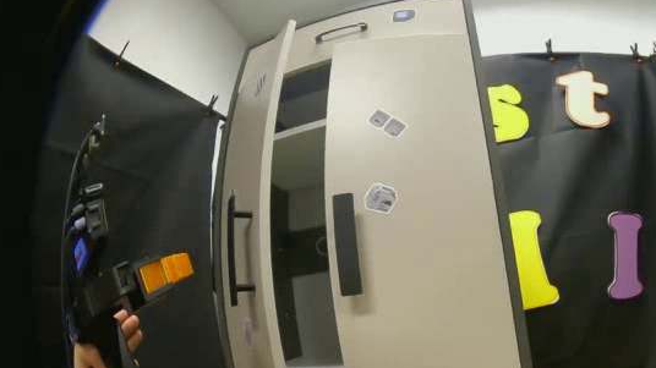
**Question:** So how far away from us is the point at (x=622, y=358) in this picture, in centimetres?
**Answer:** About 68.0 cm.

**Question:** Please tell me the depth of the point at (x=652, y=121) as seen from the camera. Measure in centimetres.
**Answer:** About 89.9 cm.

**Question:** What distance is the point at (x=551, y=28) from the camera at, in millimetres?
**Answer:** About 1222 mm.

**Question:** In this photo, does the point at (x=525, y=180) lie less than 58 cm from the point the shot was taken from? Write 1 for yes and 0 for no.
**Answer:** 0

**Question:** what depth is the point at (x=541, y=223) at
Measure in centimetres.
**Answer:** About 90.4 cm.

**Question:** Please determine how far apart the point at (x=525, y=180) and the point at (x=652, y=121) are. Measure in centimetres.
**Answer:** About 56.8 cm.

